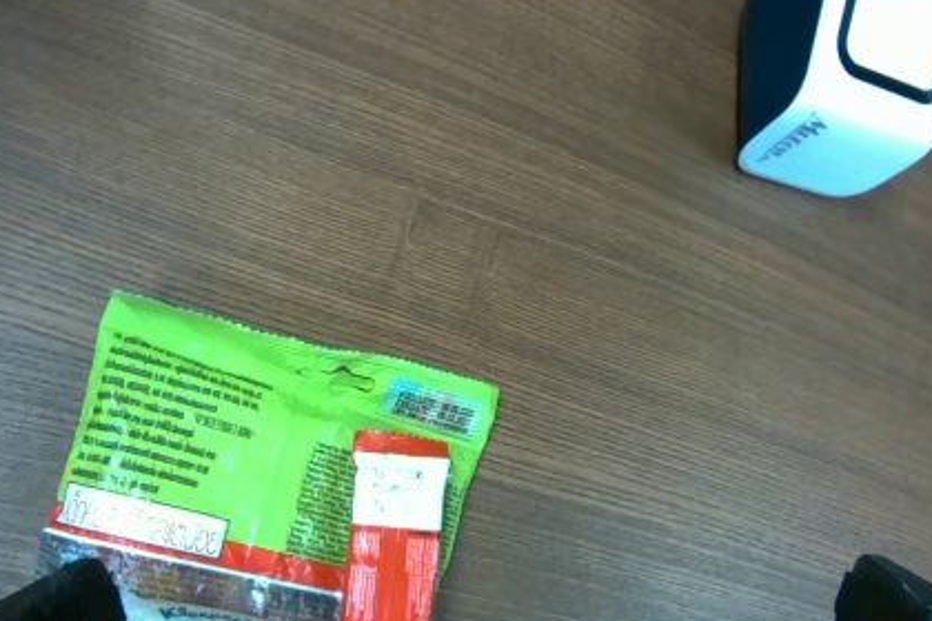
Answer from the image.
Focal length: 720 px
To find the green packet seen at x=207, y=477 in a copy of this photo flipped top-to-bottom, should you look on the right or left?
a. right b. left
b
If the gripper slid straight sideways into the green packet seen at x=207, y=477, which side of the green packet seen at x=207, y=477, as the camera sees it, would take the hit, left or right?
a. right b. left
a
